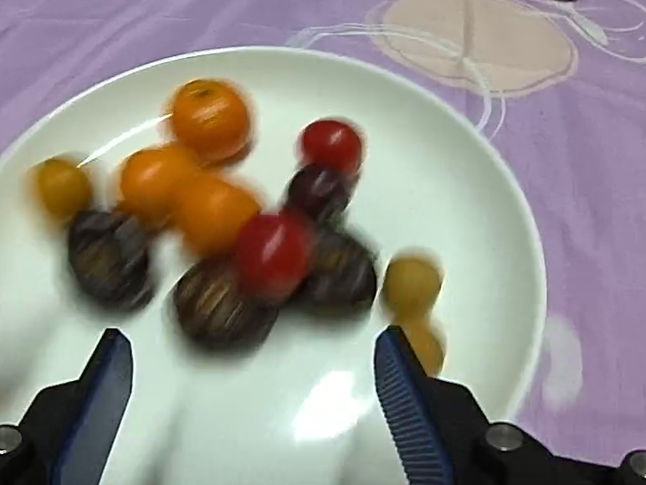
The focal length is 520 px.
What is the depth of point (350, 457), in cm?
16.8
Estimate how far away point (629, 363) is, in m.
0.178
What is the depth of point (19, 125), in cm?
30.6
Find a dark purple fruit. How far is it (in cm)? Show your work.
Location: (316, 192)
Endpoints: (293, 178), (346, 207)
Span in the image = √((346 − 293)² + (207 − 178)²) = 60 px
Actual span ≈ 2.6 cm
Distance = focal length × actual span / span in the image = 520 × 2.6 / 60 = 22.5 cm
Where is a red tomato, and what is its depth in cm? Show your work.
Location: (274, 245)
Endpoints: (274, 214), (274, 301)
Span in the image = 301 − 214 = 87 px
Actual span ≈ 3.1 cm
Distance = focal length × actual span / span in the image = 520 × 3.1 / 87 = 18.5 cm
